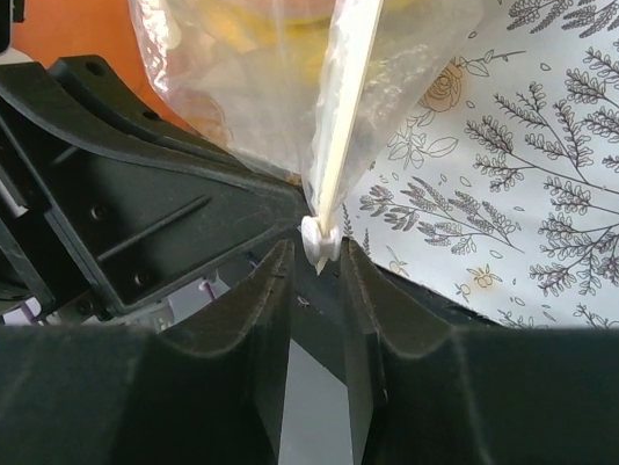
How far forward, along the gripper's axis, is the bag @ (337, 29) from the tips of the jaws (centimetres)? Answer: approximately 2.0 cm
